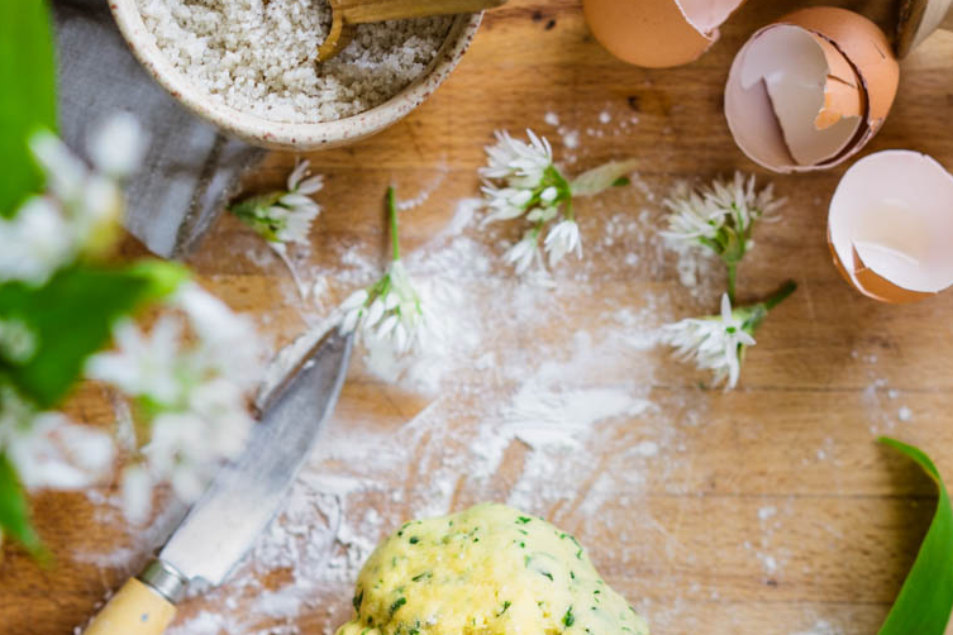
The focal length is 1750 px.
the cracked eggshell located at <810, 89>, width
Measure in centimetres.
It's about 4.7 centimetres across.

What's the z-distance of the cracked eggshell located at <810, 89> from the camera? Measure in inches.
Roughly 21.1 inches.

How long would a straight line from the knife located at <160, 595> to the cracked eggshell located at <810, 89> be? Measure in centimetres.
I'd say 25.1 centimetres.

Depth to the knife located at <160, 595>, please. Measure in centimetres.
I'd say 53.3 centimetres.

